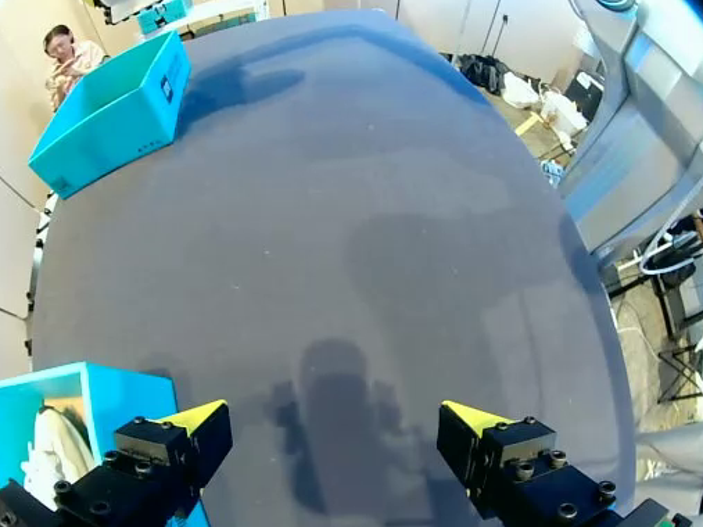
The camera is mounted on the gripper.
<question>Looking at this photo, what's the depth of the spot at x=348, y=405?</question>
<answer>277 mm.</answer>
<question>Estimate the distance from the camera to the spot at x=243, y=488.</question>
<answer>228 mm.</answer>
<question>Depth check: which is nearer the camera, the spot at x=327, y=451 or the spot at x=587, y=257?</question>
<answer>The spot at x=327, y=451.</answer>
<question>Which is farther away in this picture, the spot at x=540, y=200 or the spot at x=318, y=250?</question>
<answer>The spot at x=540, y=200.</answer>
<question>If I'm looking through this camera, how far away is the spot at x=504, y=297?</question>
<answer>336 mm.</answer>
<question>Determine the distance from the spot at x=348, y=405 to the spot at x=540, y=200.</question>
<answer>432 mm.</answer>
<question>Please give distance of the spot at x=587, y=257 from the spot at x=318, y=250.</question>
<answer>436 mm.</answer>
